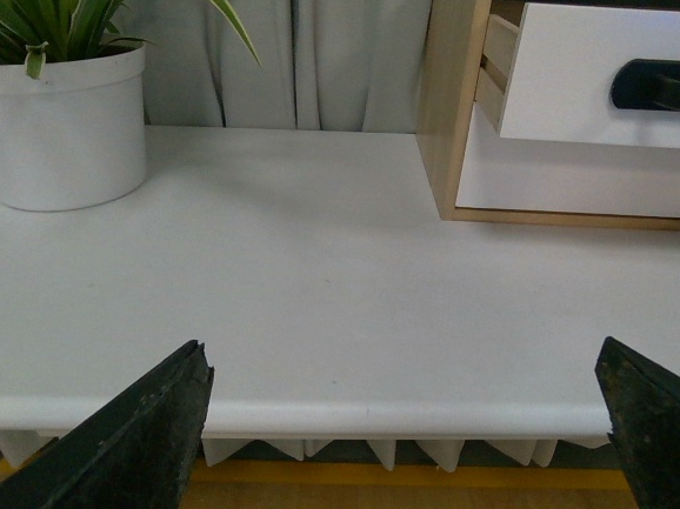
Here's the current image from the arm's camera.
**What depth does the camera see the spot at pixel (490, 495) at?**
94.9 cm.

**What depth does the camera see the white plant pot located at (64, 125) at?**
40.5 cm.

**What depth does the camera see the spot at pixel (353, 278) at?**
37.1 cm.

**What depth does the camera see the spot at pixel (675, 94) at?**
26.9 cm.

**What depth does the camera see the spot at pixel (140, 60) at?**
44.4 cm.

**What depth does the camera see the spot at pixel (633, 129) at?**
29.7 cm.

